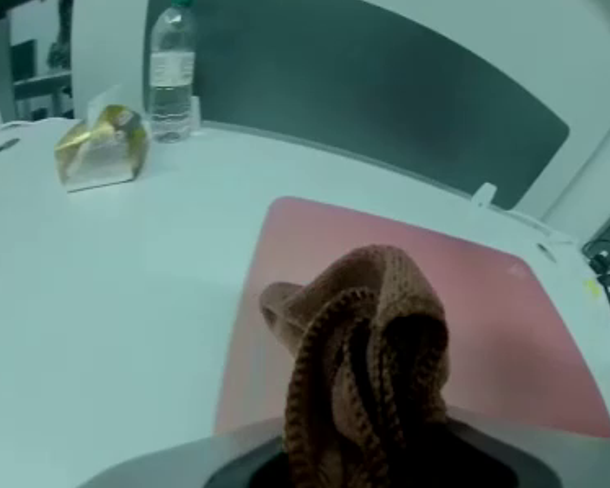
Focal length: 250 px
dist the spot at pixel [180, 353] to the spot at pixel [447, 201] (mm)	472
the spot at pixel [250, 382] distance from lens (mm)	146
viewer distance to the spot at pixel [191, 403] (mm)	132
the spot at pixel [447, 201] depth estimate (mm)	424
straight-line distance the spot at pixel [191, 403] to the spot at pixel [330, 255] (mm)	174
